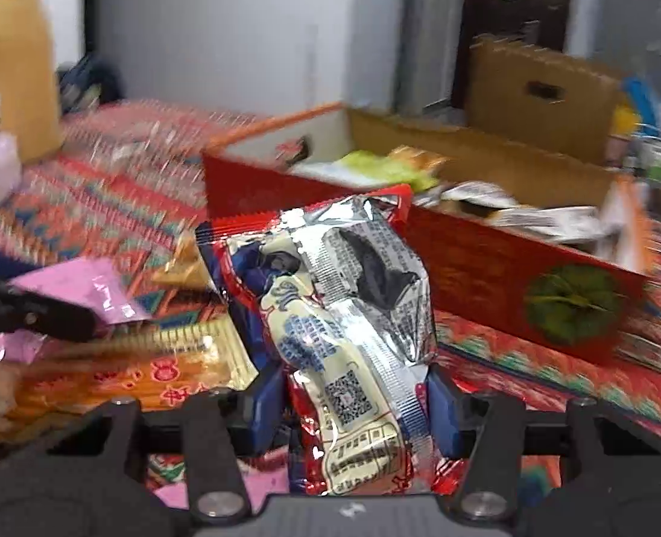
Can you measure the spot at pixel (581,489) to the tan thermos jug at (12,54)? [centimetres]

63.4cm.

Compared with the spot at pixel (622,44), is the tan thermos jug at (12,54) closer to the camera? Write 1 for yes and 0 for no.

1

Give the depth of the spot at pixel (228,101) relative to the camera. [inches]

119.6in.

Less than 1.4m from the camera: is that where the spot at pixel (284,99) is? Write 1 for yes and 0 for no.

0

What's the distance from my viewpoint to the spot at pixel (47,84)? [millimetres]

478mm.

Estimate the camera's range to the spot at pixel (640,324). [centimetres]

26.8cm.

